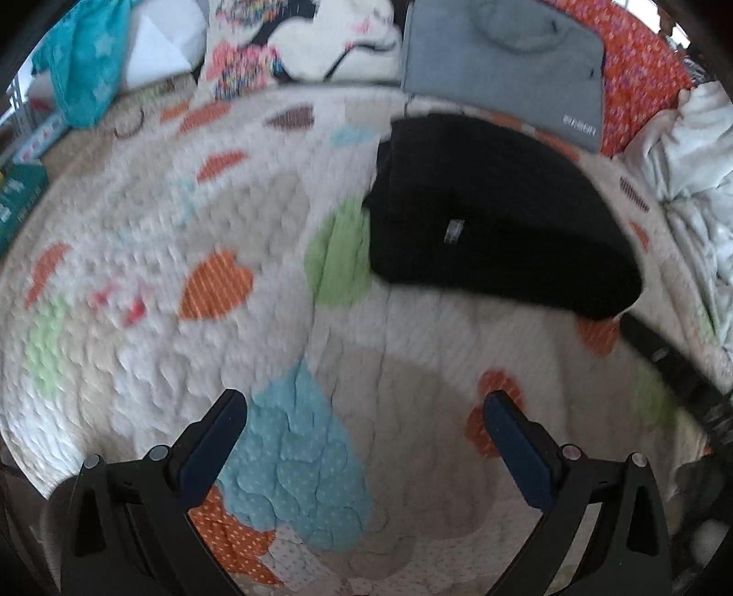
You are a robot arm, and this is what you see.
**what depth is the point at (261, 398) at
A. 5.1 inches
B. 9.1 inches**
A

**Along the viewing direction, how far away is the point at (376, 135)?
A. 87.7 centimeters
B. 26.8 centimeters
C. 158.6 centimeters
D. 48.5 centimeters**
B

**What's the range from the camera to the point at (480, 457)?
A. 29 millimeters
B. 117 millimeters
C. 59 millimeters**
B

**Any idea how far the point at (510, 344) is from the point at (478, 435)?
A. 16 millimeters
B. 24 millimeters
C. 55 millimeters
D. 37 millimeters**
C

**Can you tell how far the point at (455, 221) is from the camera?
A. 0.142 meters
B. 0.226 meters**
A

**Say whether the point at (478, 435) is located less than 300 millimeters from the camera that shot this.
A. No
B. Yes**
B

